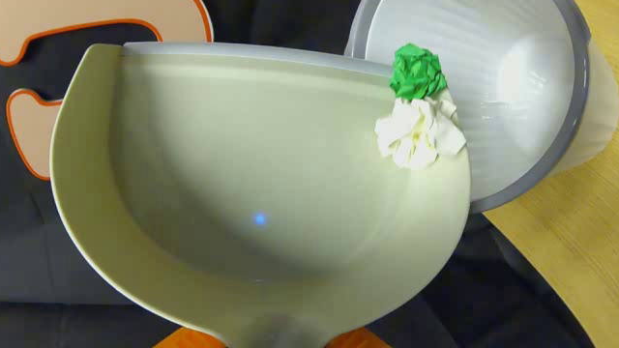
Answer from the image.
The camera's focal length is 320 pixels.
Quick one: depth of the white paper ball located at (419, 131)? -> From where the picture was taken, the white paper ball located at (419, 131) is about 5.9 in away.
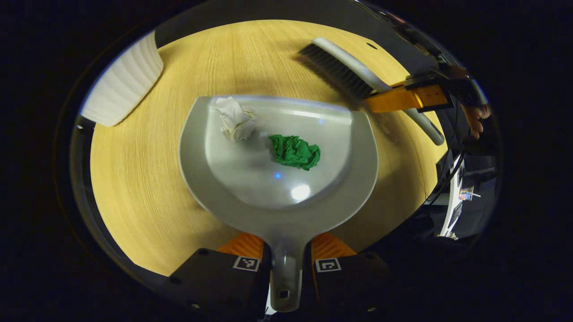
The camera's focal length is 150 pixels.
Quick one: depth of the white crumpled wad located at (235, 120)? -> From where the picture was taken, the white crumpled wad located at (235, 120) is about 5.5 in away.
